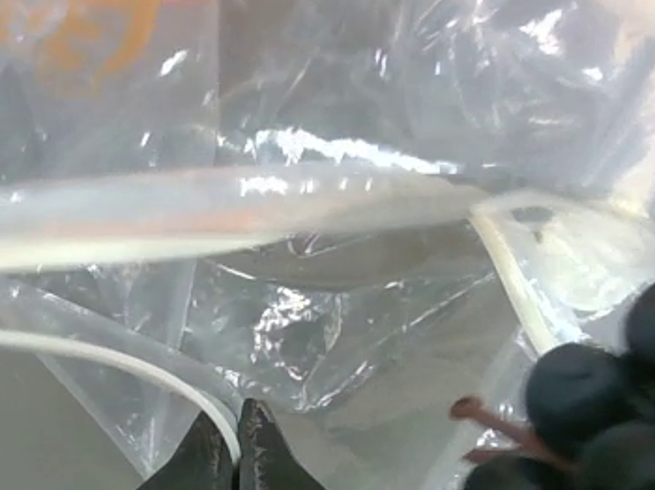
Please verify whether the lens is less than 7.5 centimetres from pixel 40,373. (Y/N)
N
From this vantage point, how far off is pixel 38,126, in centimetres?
Approximately 20.5 centimetres.
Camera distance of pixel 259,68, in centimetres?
It's roughly 23.2 centimetres from the lens.
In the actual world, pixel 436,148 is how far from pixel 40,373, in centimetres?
About 14.7 centimetres apart.
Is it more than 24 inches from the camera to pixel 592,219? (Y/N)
N
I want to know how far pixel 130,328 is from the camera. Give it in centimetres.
The camera is 21.3 centimetres from pixel 130,328.
